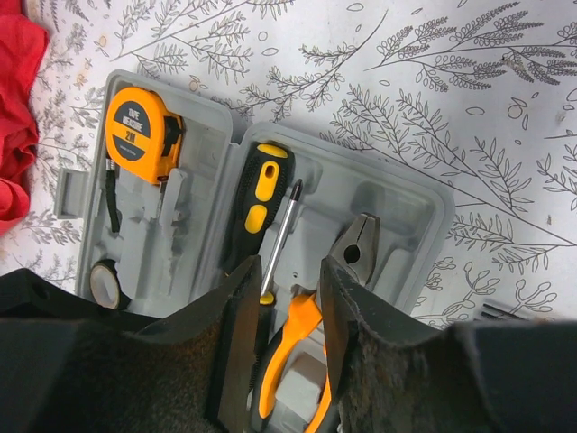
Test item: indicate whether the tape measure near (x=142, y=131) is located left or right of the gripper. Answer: left
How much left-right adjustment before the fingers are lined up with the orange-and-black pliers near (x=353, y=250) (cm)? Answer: right by 3.3cm
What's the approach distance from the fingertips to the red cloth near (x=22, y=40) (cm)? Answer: 24.0cm
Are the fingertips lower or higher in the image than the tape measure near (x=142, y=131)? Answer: lower
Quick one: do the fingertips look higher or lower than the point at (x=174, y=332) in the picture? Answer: higher
